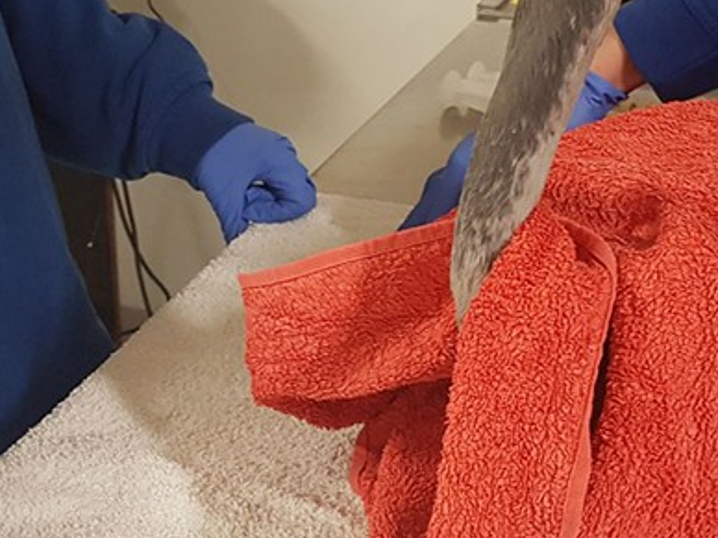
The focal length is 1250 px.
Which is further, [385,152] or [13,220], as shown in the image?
[385,152]

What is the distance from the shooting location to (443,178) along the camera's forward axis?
2.75 ft

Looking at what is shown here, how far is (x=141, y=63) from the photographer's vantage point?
96 centimetres

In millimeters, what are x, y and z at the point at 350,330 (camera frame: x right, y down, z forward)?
(-4, 31, 650)

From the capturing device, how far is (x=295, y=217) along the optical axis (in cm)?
95

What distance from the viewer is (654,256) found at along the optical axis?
1.85 ft

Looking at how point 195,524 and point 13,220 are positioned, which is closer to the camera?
point 195,524

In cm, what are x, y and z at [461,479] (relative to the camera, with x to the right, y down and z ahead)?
(4, 9, 52)

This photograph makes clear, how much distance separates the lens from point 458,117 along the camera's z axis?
1184 millimetres

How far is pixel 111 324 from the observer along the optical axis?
211 cm

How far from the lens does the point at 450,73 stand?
4.12 feet

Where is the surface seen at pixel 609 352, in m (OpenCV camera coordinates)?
(0.11, 0.04, 0.54)

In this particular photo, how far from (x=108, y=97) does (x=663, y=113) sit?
0.43 meters

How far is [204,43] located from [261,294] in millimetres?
1341

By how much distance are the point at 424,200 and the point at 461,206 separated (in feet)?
0.88

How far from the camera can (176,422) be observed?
2.42ft

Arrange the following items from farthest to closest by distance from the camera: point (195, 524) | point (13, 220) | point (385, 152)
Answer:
point (385, 152)
point (13, 220)
point (195, 524)

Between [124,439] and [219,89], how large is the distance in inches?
51.2

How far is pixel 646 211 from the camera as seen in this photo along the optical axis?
2.06 feet

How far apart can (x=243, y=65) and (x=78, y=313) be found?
102cm

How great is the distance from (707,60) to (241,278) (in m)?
0.38

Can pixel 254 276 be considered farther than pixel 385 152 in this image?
No

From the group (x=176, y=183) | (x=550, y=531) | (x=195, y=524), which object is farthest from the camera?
(x=176, y=183)
